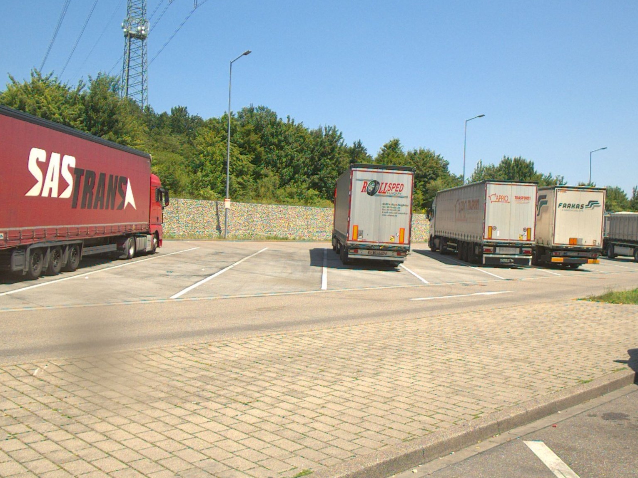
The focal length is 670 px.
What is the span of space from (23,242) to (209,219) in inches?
1220

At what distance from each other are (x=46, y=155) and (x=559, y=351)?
14.3 metres

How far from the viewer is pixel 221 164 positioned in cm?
5123

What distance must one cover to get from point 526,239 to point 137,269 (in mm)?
18682

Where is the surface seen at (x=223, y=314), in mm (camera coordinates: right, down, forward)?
(-1757, 1325, 12382)

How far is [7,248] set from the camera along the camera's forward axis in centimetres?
1603

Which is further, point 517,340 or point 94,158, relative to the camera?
point 94,158

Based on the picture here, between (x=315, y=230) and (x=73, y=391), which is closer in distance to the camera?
(x=73, y=391)

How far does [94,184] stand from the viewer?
21340 millimetres

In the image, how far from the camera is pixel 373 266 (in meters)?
28.7

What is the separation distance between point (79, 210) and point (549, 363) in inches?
644

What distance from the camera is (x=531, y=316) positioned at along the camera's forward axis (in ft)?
39.0

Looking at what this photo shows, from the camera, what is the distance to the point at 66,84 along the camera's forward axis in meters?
44.7

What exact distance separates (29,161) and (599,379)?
47.8ft

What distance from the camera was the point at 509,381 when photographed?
6817 millimetres

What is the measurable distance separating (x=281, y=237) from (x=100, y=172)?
29.7 m

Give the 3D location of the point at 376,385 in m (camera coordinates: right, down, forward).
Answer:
(0.54, 1.33, 6.37)

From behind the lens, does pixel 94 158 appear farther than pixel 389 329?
Yes

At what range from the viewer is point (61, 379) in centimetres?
627

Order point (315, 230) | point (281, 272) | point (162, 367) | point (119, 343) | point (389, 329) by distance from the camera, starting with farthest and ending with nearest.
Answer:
point (315, 230), point (281, 272), point (389, 329), point (119, 343), point (162, 367)

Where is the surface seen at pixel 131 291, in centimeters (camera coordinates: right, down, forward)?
(-458, 122, 1657)

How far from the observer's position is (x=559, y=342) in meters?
9.22

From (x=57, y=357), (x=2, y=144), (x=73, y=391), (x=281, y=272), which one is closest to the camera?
(x=73, y=391)
